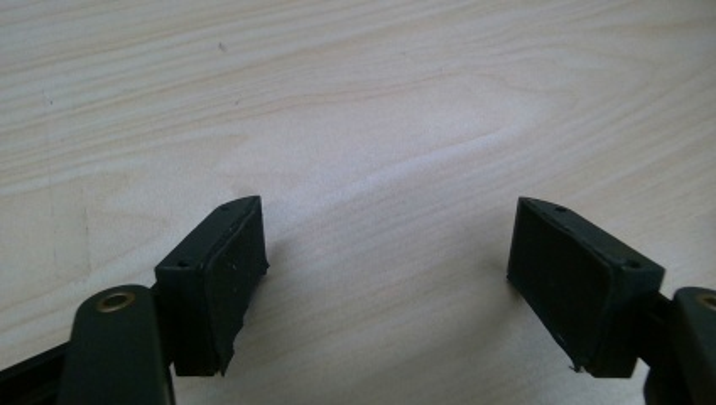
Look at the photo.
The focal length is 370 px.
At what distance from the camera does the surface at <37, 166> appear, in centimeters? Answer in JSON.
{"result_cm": 12.0}

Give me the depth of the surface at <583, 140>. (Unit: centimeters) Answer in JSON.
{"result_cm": 12.4}

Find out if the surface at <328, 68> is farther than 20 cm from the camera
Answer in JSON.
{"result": false}

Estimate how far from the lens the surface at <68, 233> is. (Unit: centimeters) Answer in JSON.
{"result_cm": 10.9}

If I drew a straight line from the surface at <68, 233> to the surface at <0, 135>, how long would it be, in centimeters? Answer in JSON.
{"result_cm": 5.0}

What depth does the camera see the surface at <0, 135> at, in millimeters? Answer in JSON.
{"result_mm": 125}

